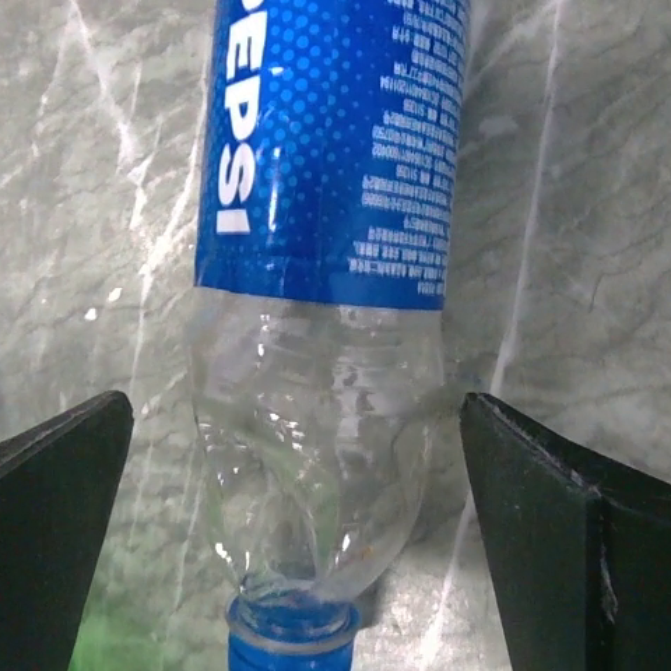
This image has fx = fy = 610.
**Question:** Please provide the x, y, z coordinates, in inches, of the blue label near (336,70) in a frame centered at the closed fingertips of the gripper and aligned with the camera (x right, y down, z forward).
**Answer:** (0.3, -2.5, -1.7)

